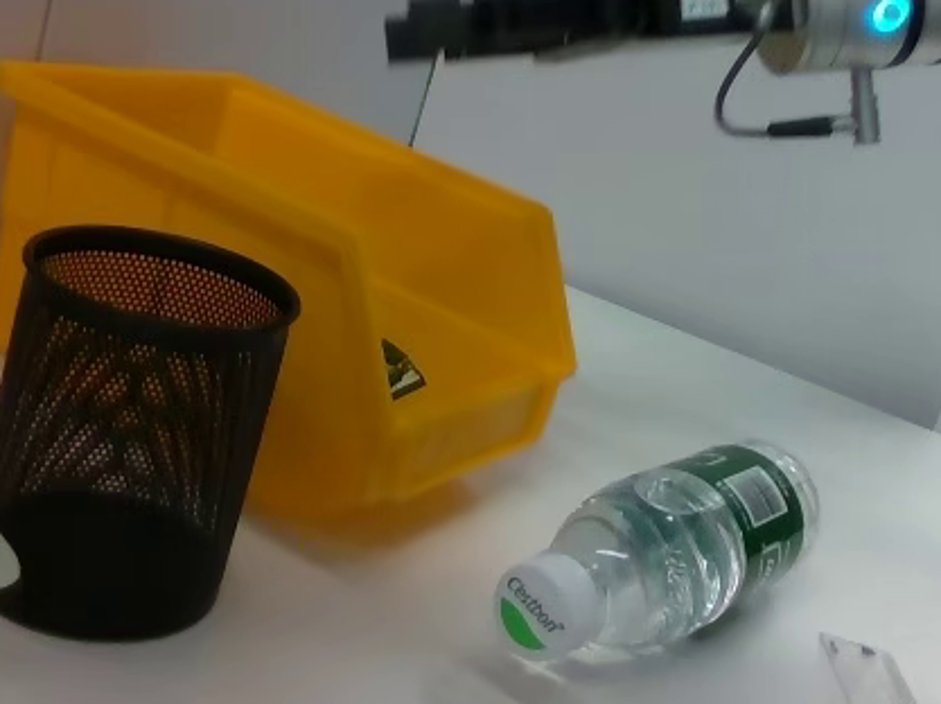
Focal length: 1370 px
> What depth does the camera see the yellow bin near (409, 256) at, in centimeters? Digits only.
60.8
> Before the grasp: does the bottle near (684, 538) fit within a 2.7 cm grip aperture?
no
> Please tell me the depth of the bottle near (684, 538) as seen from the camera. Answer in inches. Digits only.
18.9
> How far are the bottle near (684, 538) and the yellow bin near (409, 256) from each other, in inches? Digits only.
7.7
